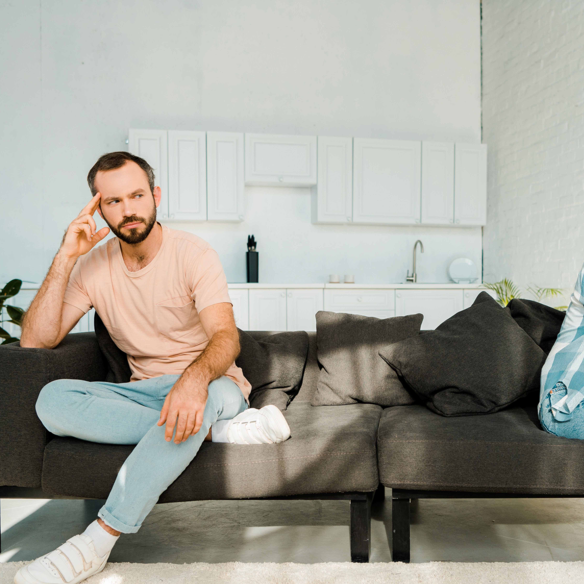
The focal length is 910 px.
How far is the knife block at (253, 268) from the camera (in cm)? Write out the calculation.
Edge pixels: (252, 250), (252, 282)
Actual size ≈ 26.3 cm
Apparent size = 282 − 250 = 32 px
Depth = focal length × actual size / apparent size = 910 × 26.3 / 32 = 747.9 cm
